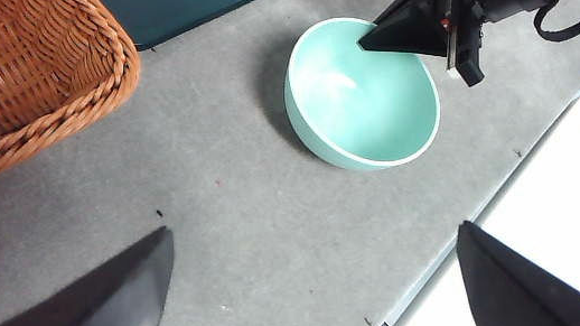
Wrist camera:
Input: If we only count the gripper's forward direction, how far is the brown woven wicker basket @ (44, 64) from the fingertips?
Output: About 21.6 cm, forward only.
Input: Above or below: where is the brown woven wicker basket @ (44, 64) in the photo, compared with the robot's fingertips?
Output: The brown woven wicker basket @ (44, 64) appears above the robot's fingertips in the photo.
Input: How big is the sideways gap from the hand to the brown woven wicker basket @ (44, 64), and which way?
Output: That's 17.8 cm to the left.
